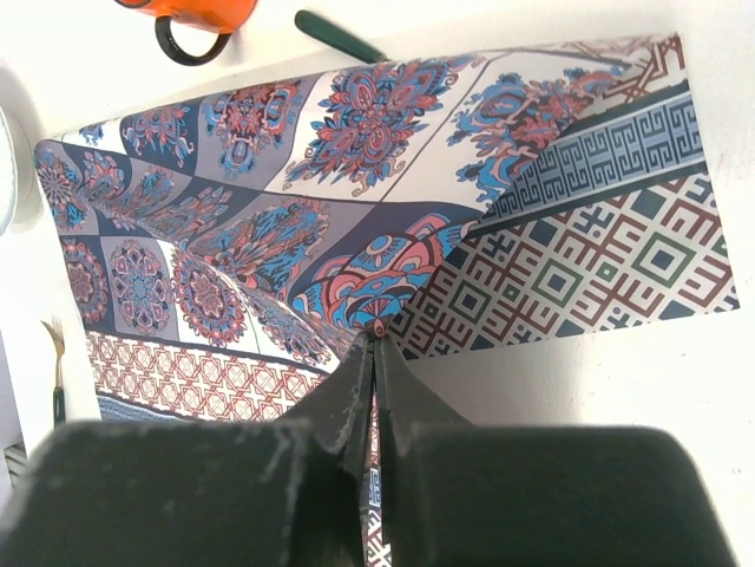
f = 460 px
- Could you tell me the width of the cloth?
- 21.4 centimeters
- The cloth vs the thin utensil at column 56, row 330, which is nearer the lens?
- the cloth
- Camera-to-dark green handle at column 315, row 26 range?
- 34.1 centimeters
